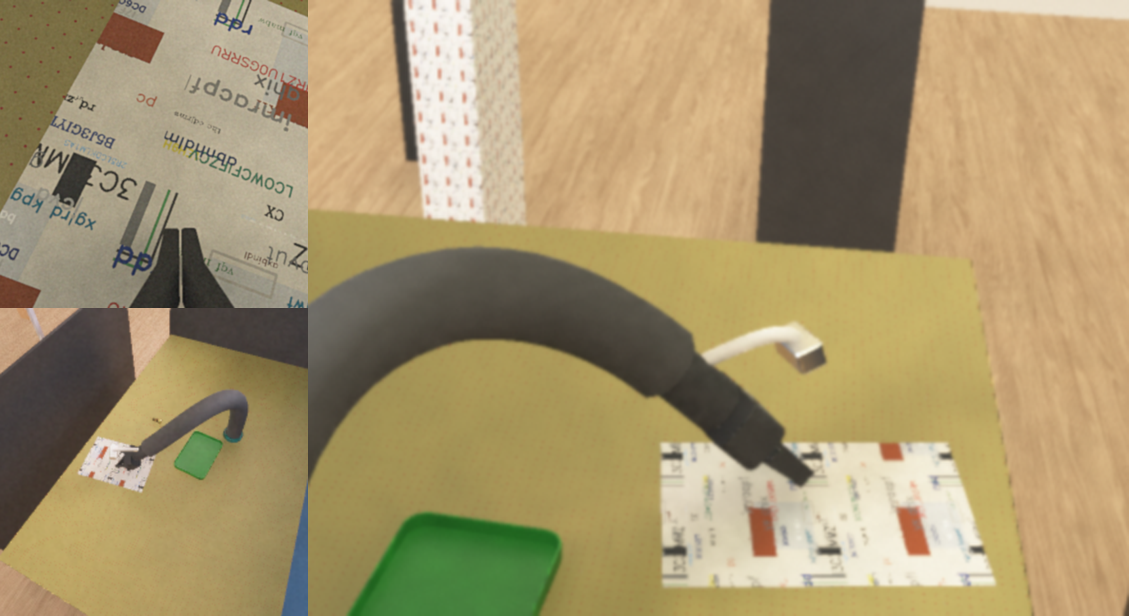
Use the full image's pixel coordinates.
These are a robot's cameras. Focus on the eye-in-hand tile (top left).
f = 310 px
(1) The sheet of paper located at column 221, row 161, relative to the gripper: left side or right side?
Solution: right
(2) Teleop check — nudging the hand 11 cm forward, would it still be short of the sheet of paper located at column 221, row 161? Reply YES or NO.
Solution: NO.
